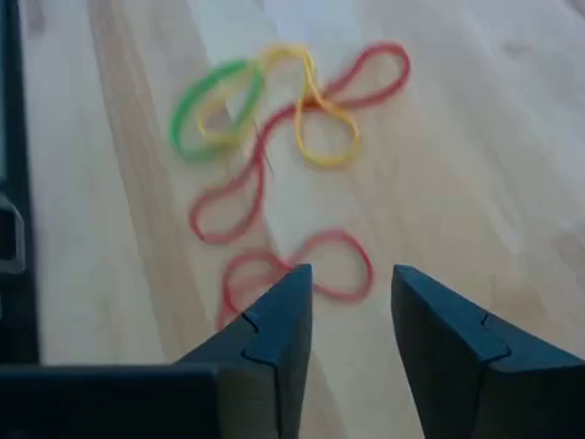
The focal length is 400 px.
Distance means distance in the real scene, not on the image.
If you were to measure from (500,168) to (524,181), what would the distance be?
1.1 cm

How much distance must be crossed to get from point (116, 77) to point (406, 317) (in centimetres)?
26.3

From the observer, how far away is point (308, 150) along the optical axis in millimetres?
204

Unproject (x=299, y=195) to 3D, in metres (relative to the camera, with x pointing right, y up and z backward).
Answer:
(0.004, 0.012, -0.197)

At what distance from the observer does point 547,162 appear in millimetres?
161

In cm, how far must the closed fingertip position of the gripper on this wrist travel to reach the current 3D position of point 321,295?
7.0

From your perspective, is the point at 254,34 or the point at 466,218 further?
the point at 254,34

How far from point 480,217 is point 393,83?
83 millimetres

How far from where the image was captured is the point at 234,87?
0.774 feet

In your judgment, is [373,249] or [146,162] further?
[146,162]

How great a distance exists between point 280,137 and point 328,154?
0.098 ft

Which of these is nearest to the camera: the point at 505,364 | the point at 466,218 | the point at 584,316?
the point at 505,364

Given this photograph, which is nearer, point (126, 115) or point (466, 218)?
point (466, 218)

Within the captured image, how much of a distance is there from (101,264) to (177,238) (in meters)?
0.048

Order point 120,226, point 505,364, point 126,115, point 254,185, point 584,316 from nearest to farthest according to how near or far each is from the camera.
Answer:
point 505,364, point 584,316, point 254,185, point 120,226, point 126,115

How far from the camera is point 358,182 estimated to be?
0.188m

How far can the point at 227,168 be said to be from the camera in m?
0.217

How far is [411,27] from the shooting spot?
0.208 m

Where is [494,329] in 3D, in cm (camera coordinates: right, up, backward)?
(3.5, -1.9, -6.7)

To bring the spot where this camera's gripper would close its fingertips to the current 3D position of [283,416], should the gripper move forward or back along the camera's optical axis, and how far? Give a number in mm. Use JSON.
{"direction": "back", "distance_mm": 43}

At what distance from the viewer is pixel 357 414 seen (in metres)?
0.155

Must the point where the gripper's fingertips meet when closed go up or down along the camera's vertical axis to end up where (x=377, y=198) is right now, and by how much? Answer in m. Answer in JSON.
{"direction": "up", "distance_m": 0.028}

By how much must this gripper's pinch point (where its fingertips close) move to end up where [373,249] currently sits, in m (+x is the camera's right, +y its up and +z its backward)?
(0.018, 0.005, -0.067)

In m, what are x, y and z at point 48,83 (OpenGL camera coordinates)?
(-0.177, 0.099, -0.300)

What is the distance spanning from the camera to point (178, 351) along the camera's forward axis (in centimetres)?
19.1

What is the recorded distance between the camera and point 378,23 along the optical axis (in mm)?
216

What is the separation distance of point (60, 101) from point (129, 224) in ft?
0.416
